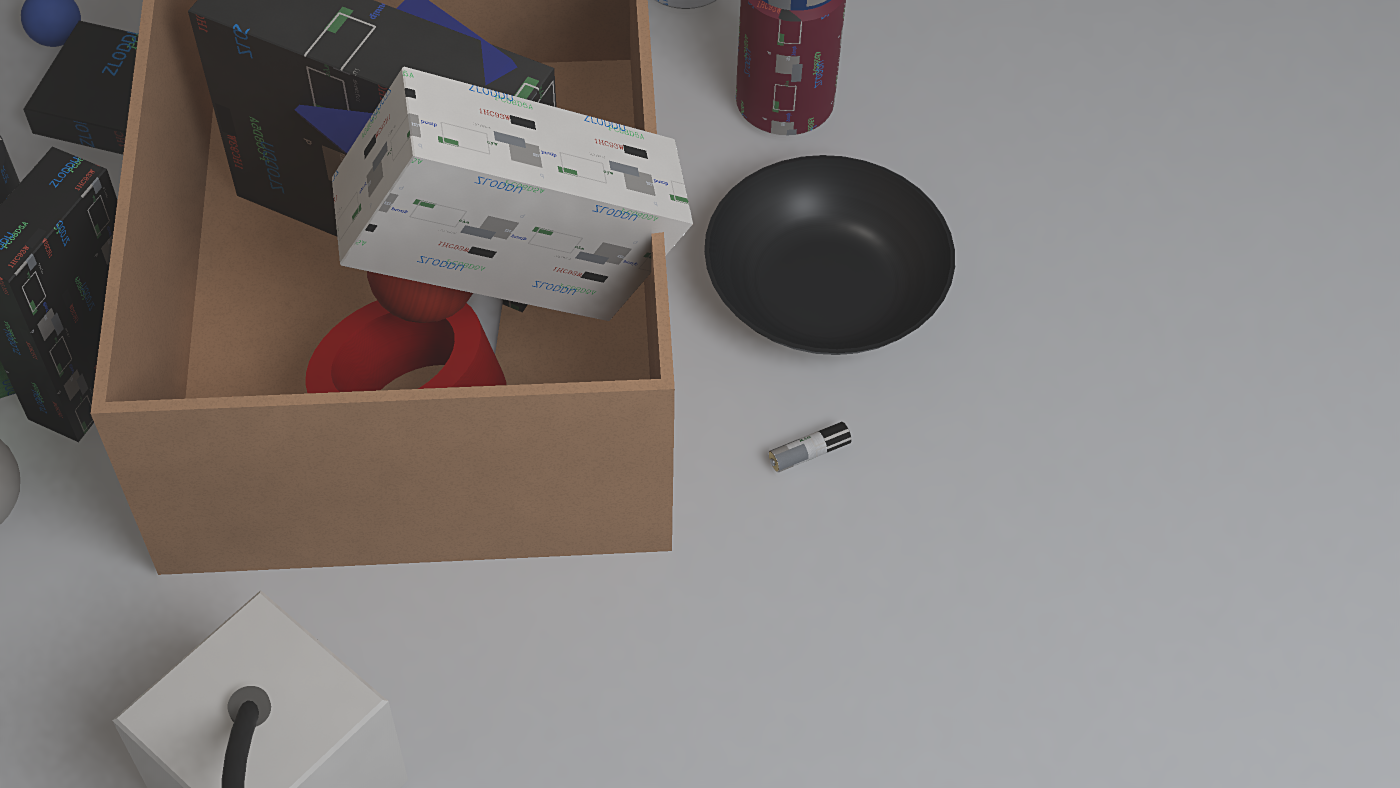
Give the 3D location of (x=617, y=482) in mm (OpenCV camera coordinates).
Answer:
(-46, 49, 1116)

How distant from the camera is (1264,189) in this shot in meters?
1.35

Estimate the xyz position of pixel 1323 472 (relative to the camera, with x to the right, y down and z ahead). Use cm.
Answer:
(38.1, 4.8, 122.4)

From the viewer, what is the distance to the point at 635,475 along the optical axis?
111.1 cm

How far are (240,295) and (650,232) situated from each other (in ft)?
1.06

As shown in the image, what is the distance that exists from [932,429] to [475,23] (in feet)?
1.39

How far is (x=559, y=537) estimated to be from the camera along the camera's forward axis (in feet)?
3.81

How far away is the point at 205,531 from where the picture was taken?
1.13 m

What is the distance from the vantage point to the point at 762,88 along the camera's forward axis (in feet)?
4.36

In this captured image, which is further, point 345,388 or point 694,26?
point 694,26

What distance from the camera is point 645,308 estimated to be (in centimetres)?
127.9

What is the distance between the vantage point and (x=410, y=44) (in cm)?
117.1

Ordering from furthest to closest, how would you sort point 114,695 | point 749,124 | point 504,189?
point 749,124 → point 114,695 → point 504,189

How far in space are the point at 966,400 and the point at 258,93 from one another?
47.4 cm

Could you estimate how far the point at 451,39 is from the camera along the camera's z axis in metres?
1.17

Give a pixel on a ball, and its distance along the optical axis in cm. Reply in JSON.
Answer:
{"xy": [49, 20], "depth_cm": 137.0}

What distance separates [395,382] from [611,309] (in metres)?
0.17

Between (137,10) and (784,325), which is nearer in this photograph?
(784,325)
